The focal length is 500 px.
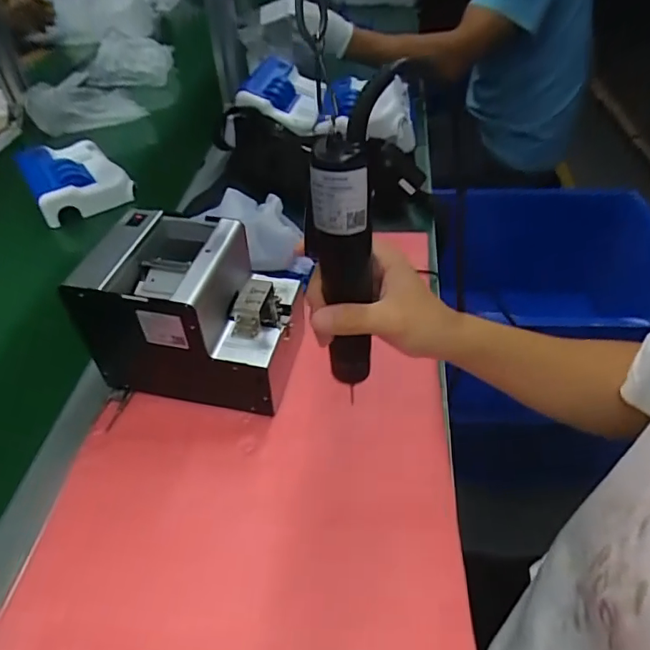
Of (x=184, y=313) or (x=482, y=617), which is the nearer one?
(x=184, y=313)

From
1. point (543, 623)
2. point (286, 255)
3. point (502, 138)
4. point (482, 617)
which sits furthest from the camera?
point (502, 138)

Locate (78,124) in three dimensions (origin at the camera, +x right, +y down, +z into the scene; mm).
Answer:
(-455, -371, 915)

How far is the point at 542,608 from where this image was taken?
40.9 centimetres

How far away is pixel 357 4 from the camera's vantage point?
1.200 meters

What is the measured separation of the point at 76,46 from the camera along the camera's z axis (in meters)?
1.242

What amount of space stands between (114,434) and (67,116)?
694mm

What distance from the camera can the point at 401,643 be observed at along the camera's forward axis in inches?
14.46

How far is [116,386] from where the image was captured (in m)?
0.505

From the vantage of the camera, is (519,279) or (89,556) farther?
(519,279)

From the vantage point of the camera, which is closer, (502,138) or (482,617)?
(482,617)

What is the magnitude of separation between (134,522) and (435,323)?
0.300 meters

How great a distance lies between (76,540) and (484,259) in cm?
99.4

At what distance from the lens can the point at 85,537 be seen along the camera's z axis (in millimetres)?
412

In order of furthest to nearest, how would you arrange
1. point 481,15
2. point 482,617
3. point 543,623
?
point 481,15 > point 482,617 > point 543,623

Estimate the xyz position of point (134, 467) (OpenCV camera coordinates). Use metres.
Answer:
(-0.173, 0.129, 0.449)

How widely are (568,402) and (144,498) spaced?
37.2 cm

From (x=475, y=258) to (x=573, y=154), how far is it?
15.41 inches

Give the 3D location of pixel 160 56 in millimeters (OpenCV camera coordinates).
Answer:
(-330, -541, 997)

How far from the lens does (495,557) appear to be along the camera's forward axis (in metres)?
0.585

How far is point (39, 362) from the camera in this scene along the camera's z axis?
2.086ft

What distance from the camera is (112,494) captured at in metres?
0.437

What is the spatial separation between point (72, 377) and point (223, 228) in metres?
0.339
